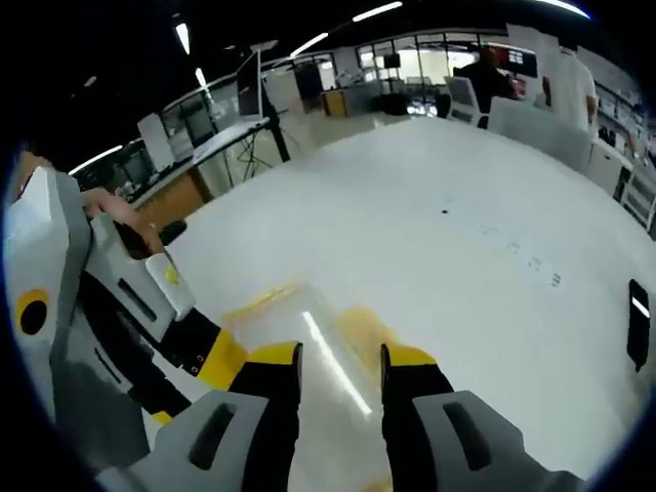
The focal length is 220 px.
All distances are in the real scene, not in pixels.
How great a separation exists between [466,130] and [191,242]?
0.94 meters

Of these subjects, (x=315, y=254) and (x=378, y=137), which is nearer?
(x=315, y=254)

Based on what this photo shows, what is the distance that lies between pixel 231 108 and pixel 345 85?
2814mm

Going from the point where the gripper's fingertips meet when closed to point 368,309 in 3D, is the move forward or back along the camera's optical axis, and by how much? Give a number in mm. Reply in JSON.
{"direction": "forward", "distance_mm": 103}

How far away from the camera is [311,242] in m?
0.33

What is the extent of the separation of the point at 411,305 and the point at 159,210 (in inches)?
80.44

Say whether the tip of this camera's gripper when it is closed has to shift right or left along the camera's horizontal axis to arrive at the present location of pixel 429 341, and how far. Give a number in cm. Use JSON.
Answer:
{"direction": "right", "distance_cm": 8.0}

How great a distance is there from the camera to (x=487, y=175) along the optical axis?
0.37 m

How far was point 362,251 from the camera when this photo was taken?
292 mm

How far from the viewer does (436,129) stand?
63.6 cm

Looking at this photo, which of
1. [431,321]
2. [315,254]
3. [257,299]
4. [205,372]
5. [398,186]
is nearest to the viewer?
[205,372]

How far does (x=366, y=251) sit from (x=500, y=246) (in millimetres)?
196

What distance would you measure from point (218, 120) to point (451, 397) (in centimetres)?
571.3

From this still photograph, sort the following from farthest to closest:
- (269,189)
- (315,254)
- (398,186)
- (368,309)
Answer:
(269,189), (398,186), (315,254), (368,309)

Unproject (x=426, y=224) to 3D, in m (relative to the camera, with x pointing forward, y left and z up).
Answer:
(0.303, -0.133, 0.035)

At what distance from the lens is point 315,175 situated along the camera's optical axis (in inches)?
19.80

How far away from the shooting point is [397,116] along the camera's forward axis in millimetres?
3801

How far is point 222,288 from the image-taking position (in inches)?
11.72

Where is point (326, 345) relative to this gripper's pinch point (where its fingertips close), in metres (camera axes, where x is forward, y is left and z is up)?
(0.081, 0.023, -0.045)

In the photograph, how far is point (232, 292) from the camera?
28.8cm

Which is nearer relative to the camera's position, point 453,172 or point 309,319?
point 309,319

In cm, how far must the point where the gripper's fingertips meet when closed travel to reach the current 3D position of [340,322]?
10.2

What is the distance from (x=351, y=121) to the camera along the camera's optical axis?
4003 millimetres

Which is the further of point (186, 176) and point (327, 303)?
point (186, 176)

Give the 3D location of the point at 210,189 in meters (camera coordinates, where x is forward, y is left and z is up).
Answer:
(1.922, 1.317, 0.620)

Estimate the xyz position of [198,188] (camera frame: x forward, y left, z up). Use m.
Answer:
(1.611, 1.251, 0.546)

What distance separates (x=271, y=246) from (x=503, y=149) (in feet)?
2.28
